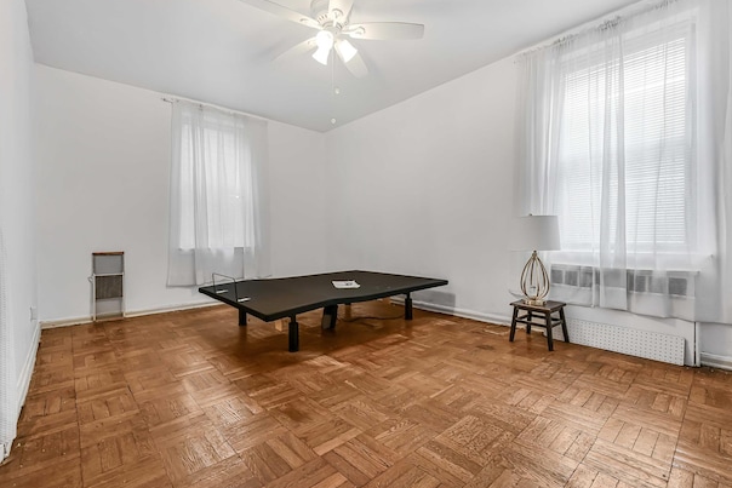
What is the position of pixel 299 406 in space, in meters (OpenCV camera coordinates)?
(-0.35, 0.86, 1.76)

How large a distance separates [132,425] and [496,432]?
1.71 metres

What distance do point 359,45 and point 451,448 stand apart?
10.3 ft

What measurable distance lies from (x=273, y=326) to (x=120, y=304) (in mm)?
1868

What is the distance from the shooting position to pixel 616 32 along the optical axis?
252 centimetres

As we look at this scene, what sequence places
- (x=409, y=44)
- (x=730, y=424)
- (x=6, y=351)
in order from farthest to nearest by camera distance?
(x=409, y=44)
(x=730, y=424)
(x=6, y=351)

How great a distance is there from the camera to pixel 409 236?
4.27 metres

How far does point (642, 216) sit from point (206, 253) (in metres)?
4.41

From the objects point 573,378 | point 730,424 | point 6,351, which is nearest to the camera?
point 6,351

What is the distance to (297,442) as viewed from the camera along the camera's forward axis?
1.44 metres

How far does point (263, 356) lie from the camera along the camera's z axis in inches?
97.4

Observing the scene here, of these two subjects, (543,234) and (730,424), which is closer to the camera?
(730,424)

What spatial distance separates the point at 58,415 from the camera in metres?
1.68

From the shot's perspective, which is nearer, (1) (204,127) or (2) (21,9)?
(2) (21,9)

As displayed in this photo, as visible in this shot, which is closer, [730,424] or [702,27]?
[730,424]

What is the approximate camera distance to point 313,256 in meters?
5.46

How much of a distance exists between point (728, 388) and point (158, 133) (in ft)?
17.9

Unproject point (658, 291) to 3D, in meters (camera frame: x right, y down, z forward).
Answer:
(2.08, 0.33, 2.36)

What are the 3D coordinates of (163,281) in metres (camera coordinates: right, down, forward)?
(-2.43, 0.45, 3.96)

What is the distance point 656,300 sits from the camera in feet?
7.77

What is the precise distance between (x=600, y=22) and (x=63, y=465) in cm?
426

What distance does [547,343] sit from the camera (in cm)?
276

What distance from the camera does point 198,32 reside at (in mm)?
2783
